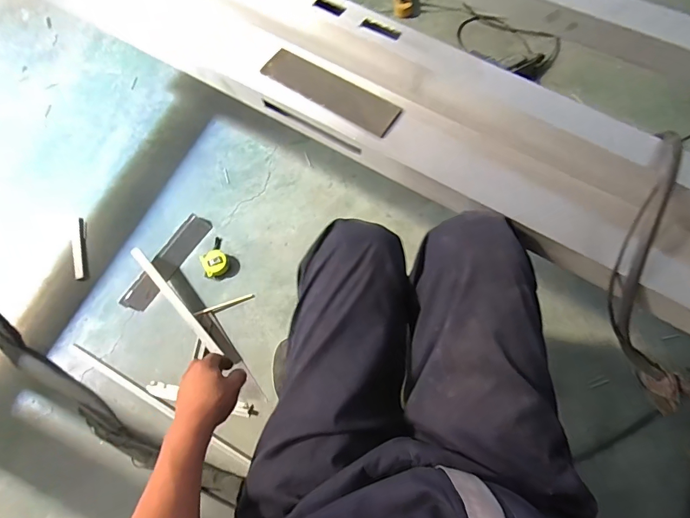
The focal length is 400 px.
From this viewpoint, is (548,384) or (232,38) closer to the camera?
(548,384)

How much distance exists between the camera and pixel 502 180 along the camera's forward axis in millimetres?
553

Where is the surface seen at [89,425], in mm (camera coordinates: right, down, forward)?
(-567, 368, 870)

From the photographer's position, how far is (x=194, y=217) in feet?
3.369

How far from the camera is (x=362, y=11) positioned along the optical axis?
58.3 cm

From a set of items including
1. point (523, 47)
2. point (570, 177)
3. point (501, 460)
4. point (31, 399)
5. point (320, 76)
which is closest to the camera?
point (501, 460)

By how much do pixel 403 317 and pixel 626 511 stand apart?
27.05 inches

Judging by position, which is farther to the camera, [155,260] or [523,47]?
[523,47]

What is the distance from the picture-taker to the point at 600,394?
89.9 cm

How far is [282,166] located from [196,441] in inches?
32.19

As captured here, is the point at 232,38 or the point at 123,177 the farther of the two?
the point at 123,177

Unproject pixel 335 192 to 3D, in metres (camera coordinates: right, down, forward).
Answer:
(-0.025, -0.178, 1.087)

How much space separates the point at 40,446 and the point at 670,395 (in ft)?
3.897

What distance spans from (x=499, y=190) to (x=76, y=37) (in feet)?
4.706

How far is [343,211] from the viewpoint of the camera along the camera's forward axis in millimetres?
1075

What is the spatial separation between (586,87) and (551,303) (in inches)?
24.92

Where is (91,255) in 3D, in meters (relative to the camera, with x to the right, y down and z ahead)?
(-0.660, -0.009, 1.032)

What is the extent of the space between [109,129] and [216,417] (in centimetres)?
103.6

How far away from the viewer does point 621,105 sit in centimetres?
109.1

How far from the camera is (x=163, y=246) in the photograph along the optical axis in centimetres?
98.7

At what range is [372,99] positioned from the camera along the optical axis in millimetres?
586

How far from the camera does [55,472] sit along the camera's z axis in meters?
0.841

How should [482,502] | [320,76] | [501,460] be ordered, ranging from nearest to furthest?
[482,502] → [501,460] → [320,76]
